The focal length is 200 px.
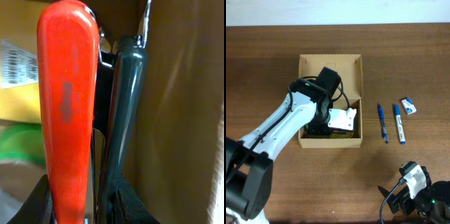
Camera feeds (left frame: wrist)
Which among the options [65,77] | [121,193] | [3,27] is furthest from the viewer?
[3,27]

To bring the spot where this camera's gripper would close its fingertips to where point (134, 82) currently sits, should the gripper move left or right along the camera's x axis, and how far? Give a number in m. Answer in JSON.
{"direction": "right", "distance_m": 0.020}

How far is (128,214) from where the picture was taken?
0.201 ft

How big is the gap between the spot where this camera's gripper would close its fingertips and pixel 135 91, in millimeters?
57

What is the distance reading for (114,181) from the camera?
0.075 m

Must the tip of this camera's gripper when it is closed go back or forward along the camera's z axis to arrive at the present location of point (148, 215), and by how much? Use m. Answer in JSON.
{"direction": "back", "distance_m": 0.033}

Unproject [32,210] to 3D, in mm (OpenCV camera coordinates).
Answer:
(-24, 30, 59)

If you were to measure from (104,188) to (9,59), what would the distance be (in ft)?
0.321

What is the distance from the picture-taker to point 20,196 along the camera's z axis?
16.7 cm

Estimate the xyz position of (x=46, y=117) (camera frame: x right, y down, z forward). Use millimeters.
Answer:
(-19, 2, 57)

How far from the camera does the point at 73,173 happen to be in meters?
0.069

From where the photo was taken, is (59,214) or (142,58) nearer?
(142,58)

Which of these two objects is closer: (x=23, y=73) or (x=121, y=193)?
(x=121, y=193)

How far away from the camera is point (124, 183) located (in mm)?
82

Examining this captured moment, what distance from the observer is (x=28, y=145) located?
117 millimetres

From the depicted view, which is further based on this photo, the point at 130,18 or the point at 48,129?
the point at 130,18

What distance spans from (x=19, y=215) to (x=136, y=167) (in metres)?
0.128

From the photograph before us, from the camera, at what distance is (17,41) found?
11.8 centimetres

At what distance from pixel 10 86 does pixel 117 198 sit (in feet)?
0.326

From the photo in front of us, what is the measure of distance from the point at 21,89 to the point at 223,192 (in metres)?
0.192

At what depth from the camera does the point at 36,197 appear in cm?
6.7

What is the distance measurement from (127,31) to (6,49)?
0.080m

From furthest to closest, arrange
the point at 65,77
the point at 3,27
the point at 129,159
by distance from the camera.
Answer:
the point at 129,159 → the point at 3,27 → the point at 65,77

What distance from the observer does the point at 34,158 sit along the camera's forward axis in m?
0.107

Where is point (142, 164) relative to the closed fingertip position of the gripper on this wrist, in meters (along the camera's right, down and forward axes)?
(0.038, 0.010, 0.078)

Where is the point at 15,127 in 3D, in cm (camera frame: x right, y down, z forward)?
(-7.1, 1.2, 14.2)
